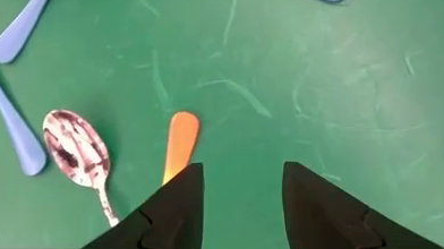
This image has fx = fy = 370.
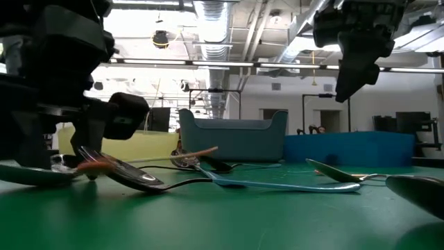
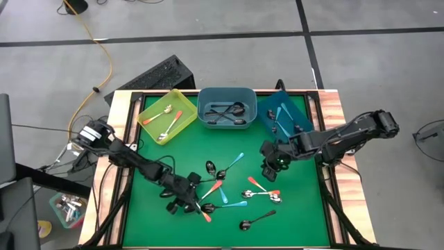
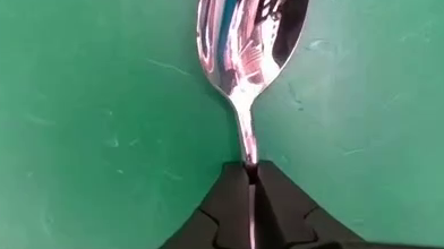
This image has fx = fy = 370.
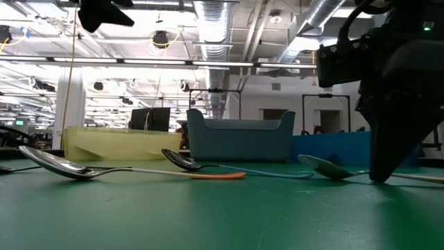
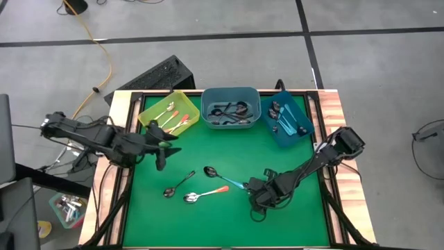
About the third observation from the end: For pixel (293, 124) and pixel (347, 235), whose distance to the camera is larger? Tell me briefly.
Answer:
Pixel (293, 124) sits farther back.
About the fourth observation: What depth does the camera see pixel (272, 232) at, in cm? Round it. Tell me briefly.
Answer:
7 centimetres.
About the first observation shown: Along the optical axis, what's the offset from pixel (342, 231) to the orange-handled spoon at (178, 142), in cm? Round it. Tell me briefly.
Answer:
The orange-handled spoon at (178, 142) sits 15 centimetres further back.
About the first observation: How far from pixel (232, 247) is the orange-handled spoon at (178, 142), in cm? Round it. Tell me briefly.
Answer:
It's about 7 centimetres.
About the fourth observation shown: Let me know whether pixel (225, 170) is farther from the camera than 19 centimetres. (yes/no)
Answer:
no
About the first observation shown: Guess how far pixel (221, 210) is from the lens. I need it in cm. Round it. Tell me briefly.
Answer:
It's about 22 centimetres away.
